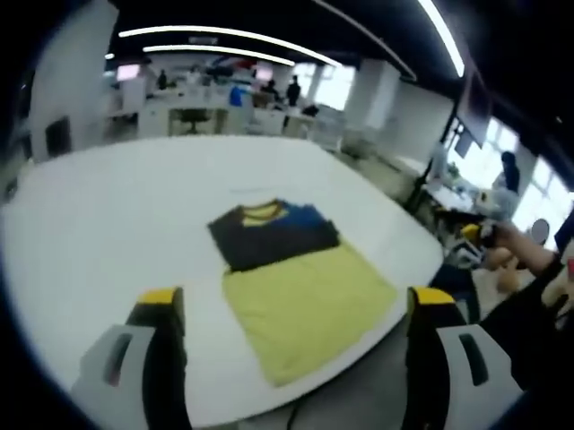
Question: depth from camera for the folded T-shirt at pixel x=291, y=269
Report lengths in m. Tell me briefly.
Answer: The estimated depth of the folded T-shirt at pixel x=291, y=269 from the camera is 0.41 metres.

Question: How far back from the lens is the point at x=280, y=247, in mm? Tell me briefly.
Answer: The camera is separated from the point at x=280, y=247 by 450 millimetres.

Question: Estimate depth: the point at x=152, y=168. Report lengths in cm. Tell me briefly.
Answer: Relative to the camera, the point at x=152, y=168 sits at a depth of 57 centimetres.

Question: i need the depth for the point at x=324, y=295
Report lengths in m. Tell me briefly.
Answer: The depth of the point at x=324, y=295 is 0.37 metres.

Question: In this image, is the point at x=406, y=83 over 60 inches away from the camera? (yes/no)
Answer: Yes.

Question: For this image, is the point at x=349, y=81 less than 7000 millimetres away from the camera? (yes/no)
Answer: Yes.

